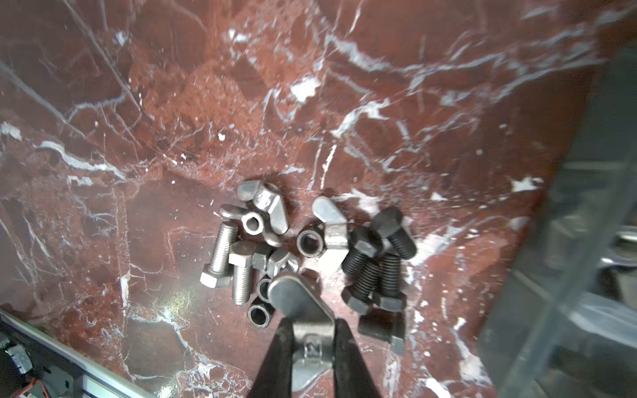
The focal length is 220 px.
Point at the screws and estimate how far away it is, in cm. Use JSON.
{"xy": [222, 251], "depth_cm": 18.7}
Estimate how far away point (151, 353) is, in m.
0.249
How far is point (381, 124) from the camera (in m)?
0.157
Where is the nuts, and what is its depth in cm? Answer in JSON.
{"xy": [310, 243], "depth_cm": 18.1}
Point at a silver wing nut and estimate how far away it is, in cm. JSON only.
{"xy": [299, 299], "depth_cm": 9.0}
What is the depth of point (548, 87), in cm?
13.2
